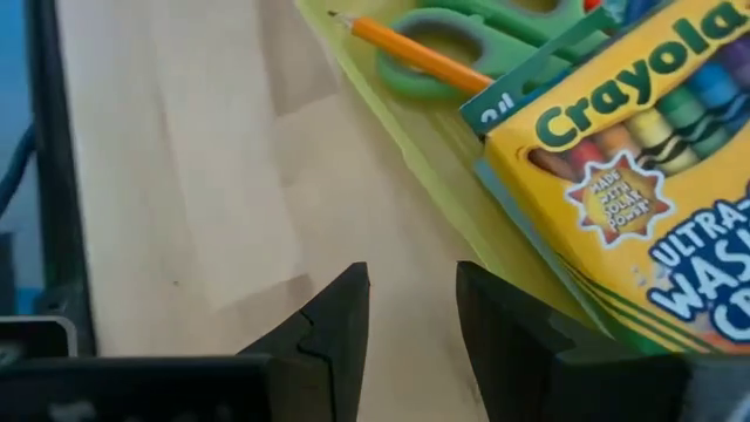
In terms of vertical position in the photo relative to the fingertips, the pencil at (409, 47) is further up.
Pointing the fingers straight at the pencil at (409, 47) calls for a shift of 0.0 inches left and 2.5 inches up.
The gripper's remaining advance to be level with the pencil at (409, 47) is 2.5 inches.
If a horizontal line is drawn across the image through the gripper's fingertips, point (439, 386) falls below it.
